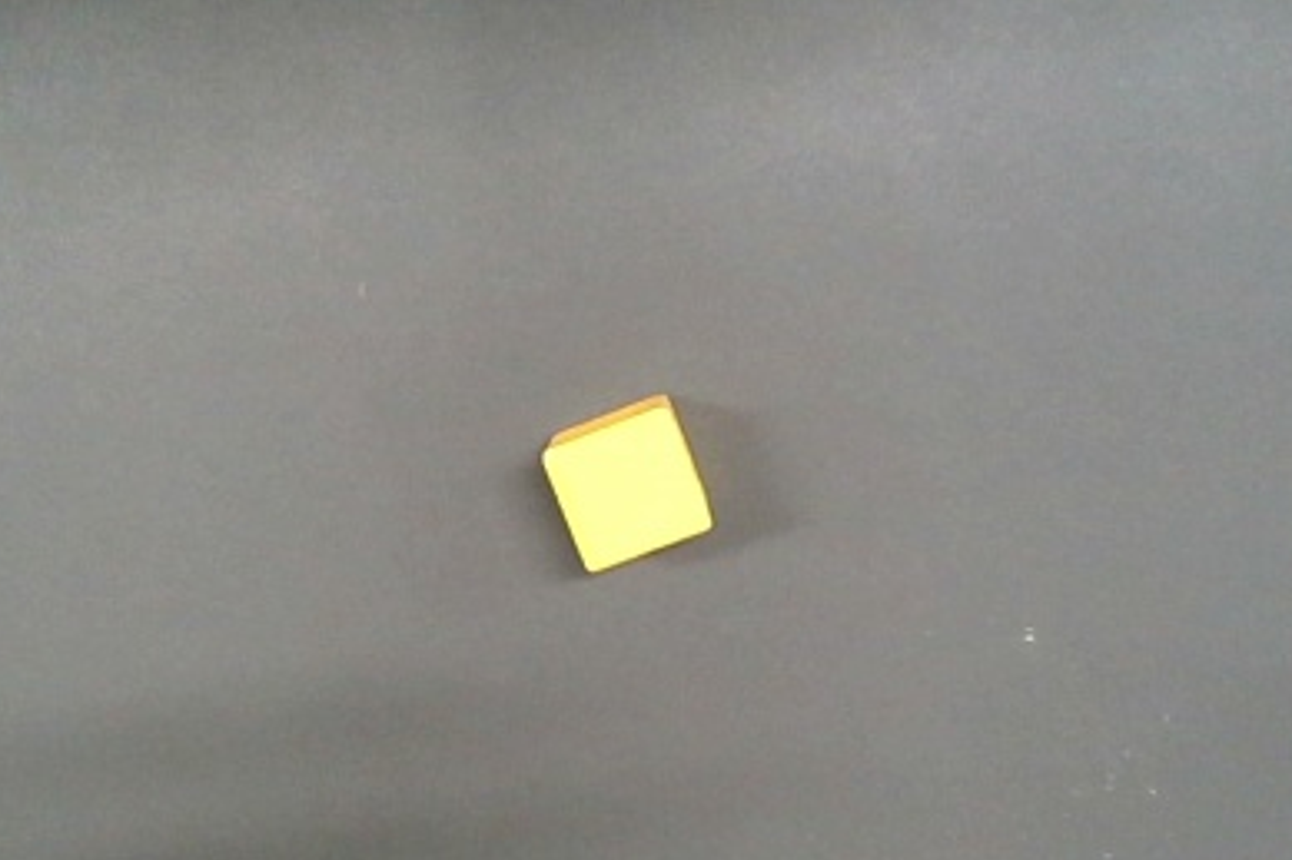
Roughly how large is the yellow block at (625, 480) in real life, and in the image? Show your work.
Physical size: about 5.4 cm
Endpoints: (601, 416), (651, 549)
Apparent size = sqrt((651 - 601)^2 + (549 - 416)^2) = 142 px
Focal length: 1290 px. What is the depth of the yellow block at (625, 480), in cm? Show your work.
Depth = focal length * physical size / apparent size = 1290 * 5.4 / 142 = 49.1 cm
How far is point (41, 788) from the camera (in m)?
0.570
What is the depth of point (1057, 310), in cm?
51.2
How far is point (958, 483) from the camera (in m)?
0.527
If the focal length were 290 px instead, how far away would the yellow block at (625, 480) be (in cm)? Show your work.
Depth = focal length * physical size / apparent size = 290 * 5.4 / 142 = 11.0 cm
